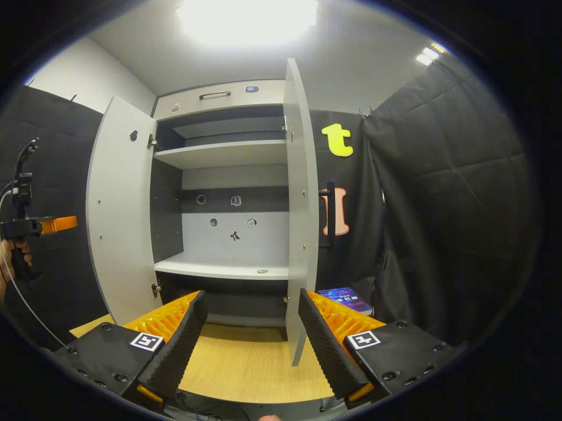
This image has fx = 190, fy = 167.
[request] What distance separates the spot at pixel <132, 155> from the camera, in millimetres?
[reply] The depth is 362 millimetres.
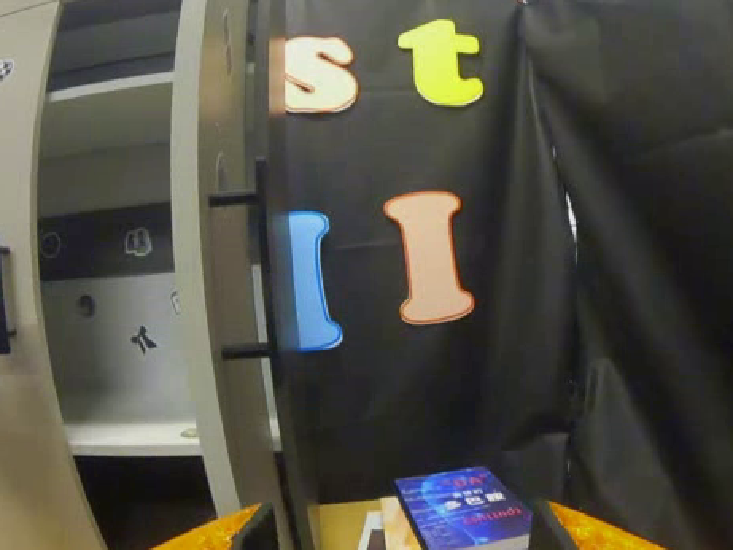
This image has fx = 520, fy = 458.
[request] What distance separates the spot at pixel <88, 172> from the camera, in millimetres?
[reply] The depth is 645 millimetres.
